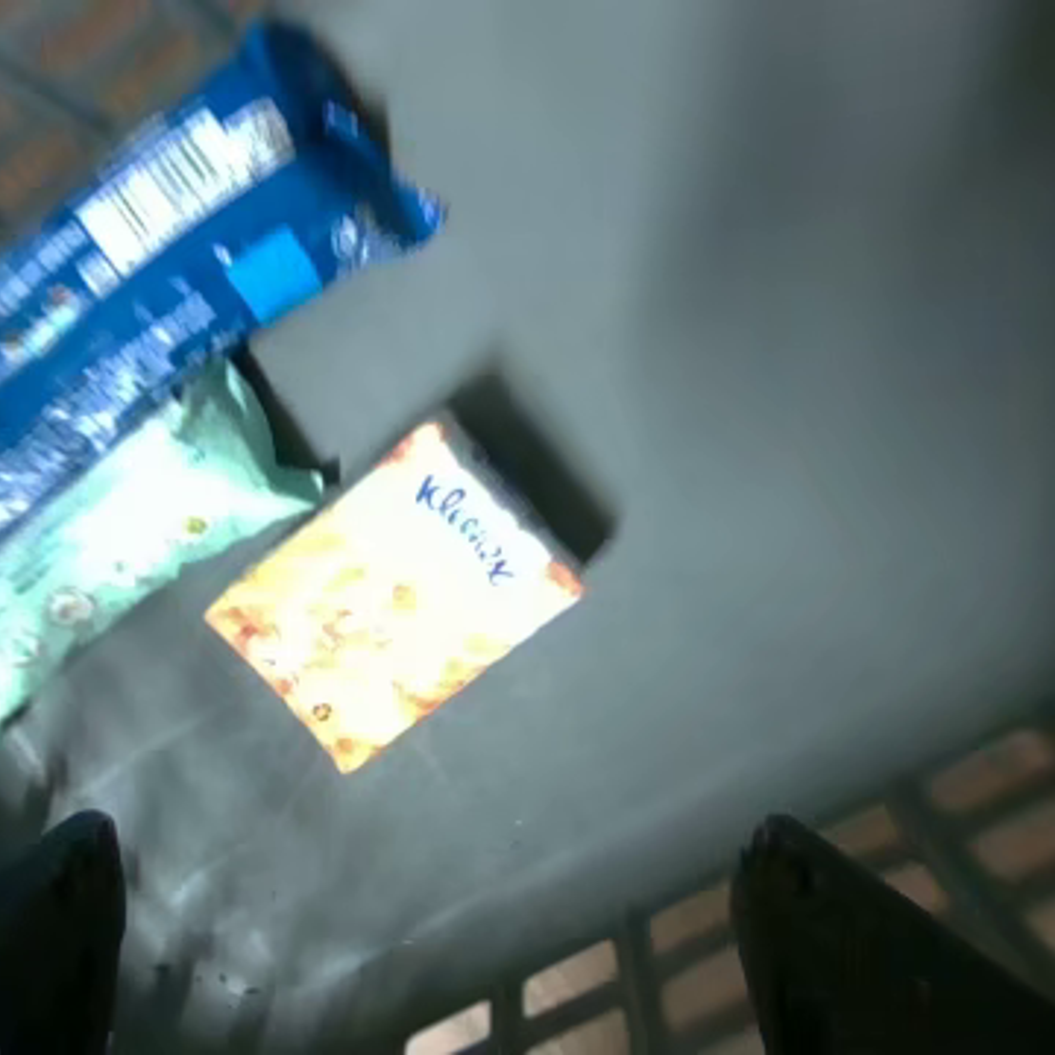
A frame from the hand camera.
Please tell me the depth of the teal packet at 186,493 as seen from the camera.
[a] 22.3 cm
[b] 37.3 cm
[c] 8.0 cm
[d] 13.3 cm
Answer: [a] 22.3 cm
I need the width of the barcode. [cm]
Answer: 1.9 cm.
How much does the barcode measure along its longest side?
[a] 4.4 cm
[b] 13.2 cm
[c] 2.5 cm
[d] 7.6 cm
Answer: [a] 4.4 cm
I'm wondering how far the blue packet at 250,203 is from the teal packet at 186,493.
[a] 6.7 cm
[b] 14.1 cm
Answer: [a] 6.7 cm
